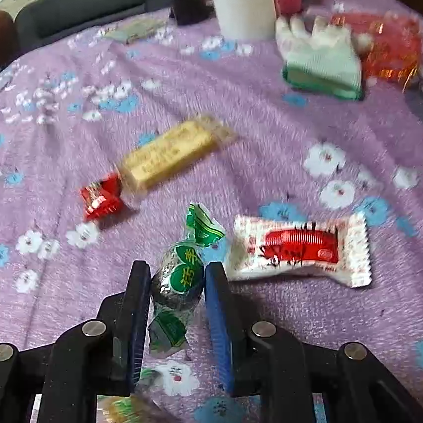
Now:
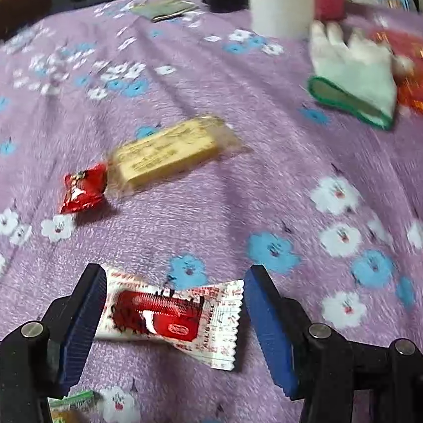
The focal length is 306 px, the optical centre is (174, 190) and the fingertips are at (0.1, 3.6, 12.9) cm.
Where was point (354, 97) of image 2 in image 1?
[325, 78]
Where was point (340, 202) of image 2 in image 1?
[330, 164]
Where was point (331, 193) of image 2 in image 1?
[321, 158]
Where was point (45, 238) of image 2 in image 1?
[74, 246]
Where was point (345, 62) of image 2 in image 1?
[312, 48]
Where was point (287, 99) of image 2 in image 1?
[267, 90]
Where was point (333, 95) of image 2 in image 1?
[306, 79]
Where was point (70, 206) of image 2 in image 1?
[93, 213]
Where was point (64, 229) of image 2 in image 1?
[89, 235]
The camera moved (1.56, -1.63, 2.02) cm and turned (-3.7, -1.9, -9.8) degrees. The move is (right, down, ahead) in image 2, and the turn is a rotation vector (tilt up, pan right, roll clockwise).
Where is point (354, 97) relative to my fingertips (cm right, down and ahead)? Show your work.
Match in image 1: (325, 78)
Lens distortion: too large to triangulate
Depth by eye: about 19.2 cm
Right of the camera: about 13.5 cm
Down from the camera: about -7.0 cm
Offset = (right, down, depth) - fingertips = (13.5, -7.0, 19.2) - (0.1, 3.6, 12.9) = (13.4, -10.6, 6.3) cm
Is that point where the fingertips would close? no
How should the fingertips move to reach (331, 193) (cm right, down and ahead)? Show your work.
Match in image 1: (321, 158)
Lens distortion: large, but it mostly cancels out here
Without the rotation = (321, 158) rotated by (3.7, 1.9, 9.8) degrees = (340, 164)
Parallax in y = 164 - 193 = -29 px
Pixels from centre = 164 - 190 = -26 px
Depth = (focal length * move down - pixels from centre * move ahead) / parallax = (306 * (-1.63) - (-26) * 2.02) / (-29) = (-498.78 - (-52.52)) / (-29) = -446.26 / (-29) = 15.4 cm
Right of the camera: about 8.7 cm
Down from the camera: about 0.1 cm
Offset = (right, down, depth) - fingertips = (8.7, 0.1, 15.4) - (0.1, 3.6, 12.9) = (8.6, -3.5, 2.5) cm
Is that point where the fingertips would close? no
